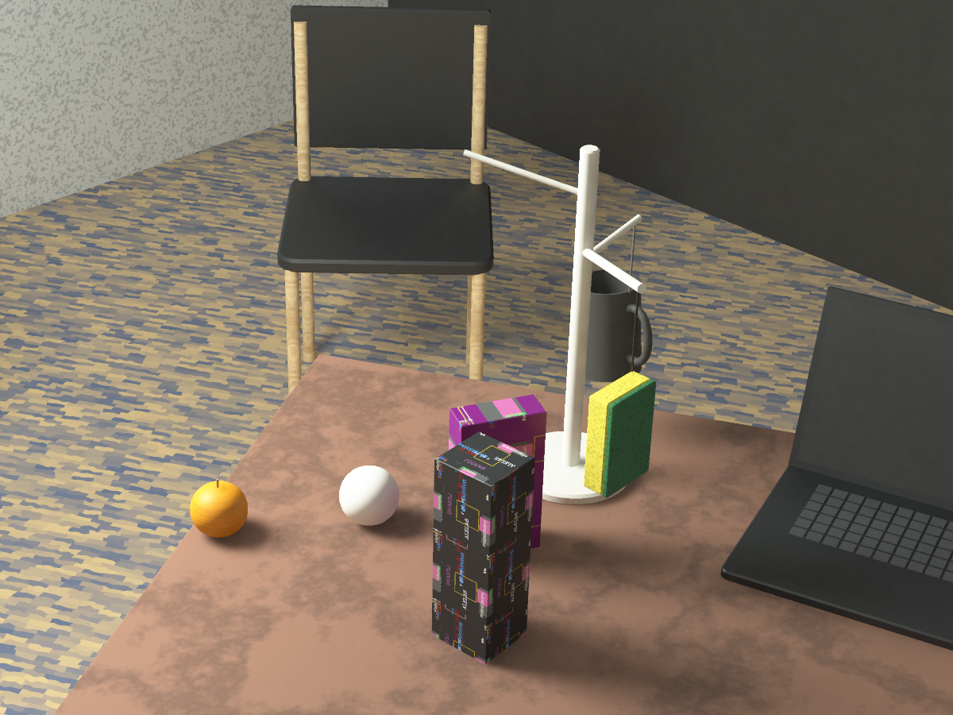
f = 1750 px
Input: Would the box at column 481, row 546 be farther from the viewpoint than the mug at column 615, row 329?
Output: No
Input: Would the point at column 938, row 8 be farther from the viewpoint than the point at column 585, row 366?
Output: Yes
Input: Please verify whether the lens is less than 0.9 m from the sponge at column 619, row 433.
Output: No
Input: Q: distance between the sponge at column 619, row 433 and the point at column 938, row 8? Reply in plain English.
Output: I get 2.67 m.
